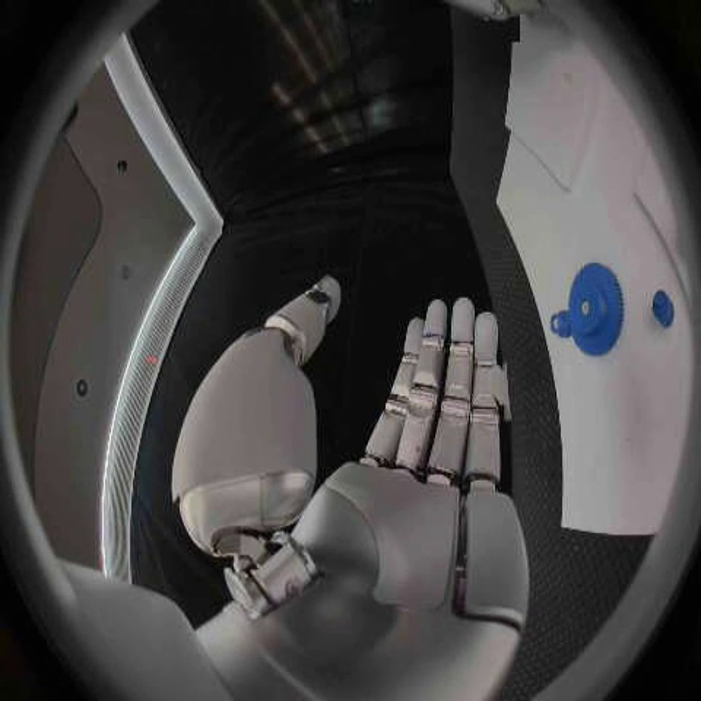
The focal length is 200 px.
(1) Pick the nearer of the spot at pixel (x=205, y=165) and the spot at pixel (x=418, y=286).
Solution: the spot at pixel (x=418, y=286)
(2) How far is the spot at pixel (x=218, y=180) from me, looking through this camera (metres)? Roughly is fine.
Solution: 1.05 metres
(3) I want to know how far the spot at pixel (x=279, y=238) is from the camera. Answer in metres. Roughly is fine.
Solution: 1.06 metres
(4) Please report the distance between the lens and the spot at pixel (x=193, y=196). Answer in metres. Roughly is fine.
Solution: 1.03 metres
